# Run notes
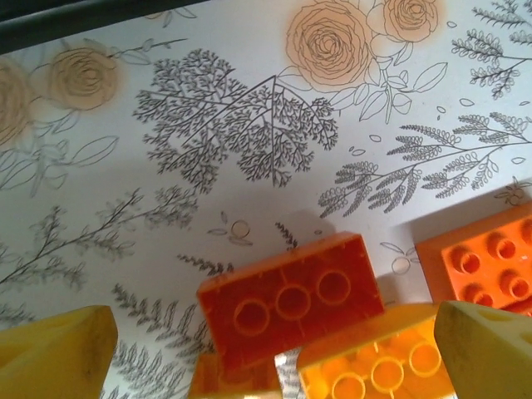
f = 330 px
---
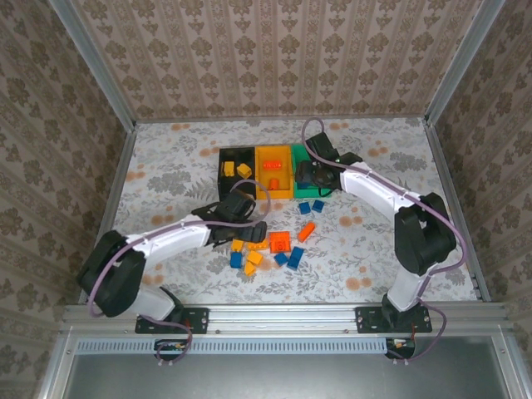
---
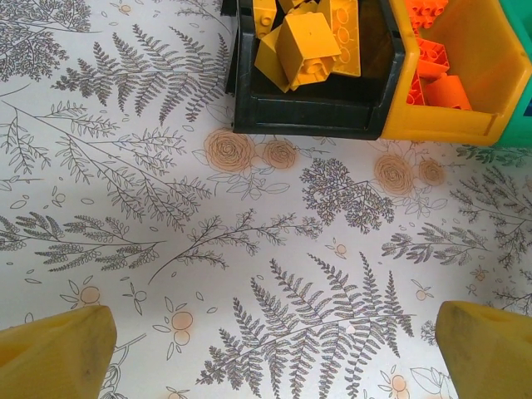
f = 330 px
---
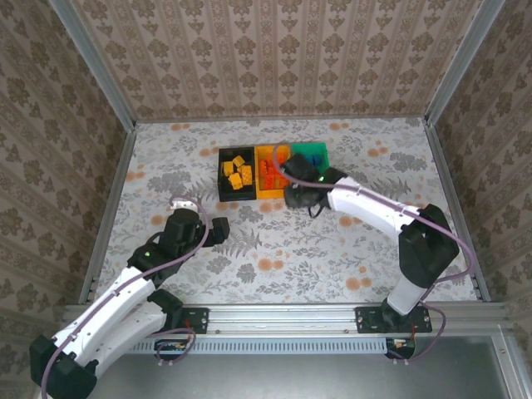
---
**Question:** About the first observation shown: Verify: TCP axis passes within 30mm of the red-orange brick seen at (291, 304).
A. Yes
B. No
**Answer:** A

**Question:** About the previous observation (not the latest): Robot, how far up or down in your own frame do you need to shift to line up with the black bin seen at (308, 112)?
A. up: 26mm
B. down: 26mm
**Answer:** A

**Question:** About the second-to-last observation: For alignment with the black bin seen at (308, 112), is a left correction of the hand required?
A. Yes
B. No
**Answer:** B

